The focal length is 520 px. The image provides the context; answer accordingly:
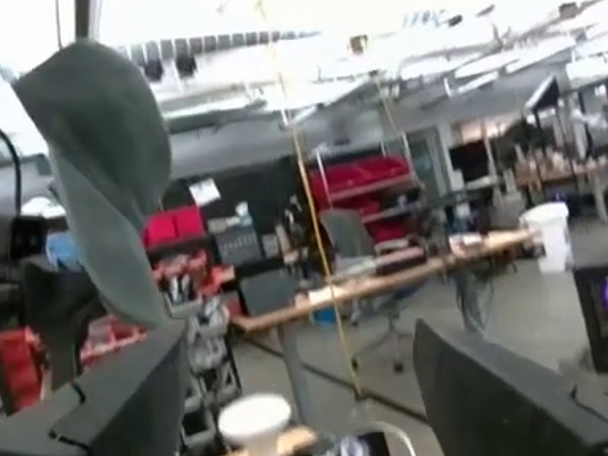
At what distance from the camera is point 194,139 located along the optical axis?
557.5cm

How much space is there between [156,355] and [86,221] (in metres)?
0.291

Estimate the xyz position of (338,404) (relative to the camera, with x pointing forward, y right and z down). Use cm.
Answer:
(328.3, 21.8, 113.6)

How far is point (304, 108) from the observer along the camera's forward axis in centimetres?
581.5

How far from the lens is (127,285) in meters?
0.343

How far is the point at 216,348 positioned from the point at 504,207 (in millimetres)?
4069

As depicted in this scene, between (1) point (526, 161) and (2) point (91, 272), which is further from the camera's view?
(1) point (526, 161)

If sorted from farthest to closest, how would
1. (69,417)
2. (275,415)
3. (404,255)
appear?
(404,255), (275,415), (69,417)

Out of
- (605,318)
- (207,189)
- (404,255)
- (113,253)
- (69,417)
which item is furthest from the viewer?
(207,189)

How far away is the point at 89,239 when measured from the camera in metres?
0.342

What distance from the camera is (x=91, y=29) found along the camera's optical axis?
2.513m

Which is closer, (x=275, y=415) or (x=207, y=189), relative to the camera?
(x=275, y=415)

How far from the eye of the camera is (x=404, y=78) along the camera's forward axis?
5.899m

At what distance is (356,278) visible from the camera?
9.300ft

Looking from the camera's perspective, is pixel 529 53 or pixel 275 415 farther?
pixel 529 53

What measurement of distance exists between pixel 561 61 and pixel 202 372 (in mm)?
5347

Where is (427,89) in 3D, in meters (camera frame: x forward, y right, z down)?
(5.906, 1.346, -1.522)

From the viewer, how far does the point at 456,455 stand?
3.55 inches

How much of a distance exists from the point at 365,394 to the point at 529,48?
14.561 ft

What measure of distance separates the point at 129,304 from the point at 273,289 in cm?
222.7

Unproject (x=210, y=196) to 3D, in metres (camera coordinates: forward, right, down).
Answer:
(5.582, -1.043, -0.347)

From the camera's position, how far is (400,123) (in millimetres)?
5915

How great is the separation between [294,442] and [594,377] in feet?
6.971
